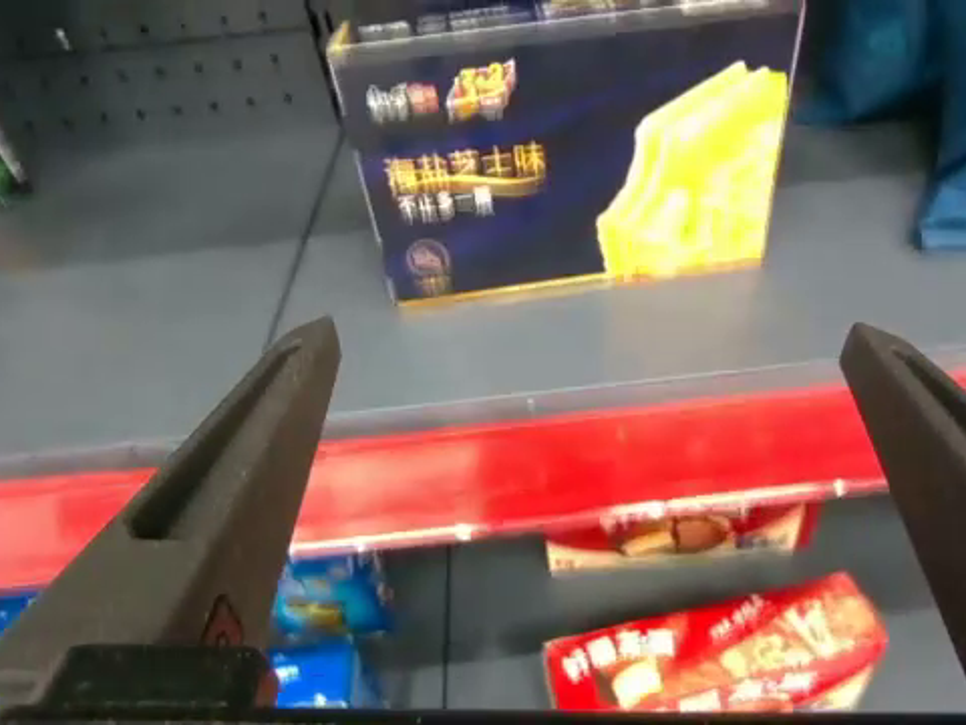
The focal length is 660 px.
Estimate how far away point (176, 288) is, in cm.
30.9
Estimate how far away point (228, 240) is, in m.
0.338
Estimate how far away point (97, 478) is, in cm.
23.3
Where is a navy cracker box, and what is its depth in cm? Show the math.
Location: (566, 121)
Endpoints: (355, 151), (779, 151)
Span in the image = 779 - 355 = 424 px
Real span ≈ 17.1 cm
Distance = focal length · real span / span in the image = 660 · 17.1 / 424 = 26.6 cm
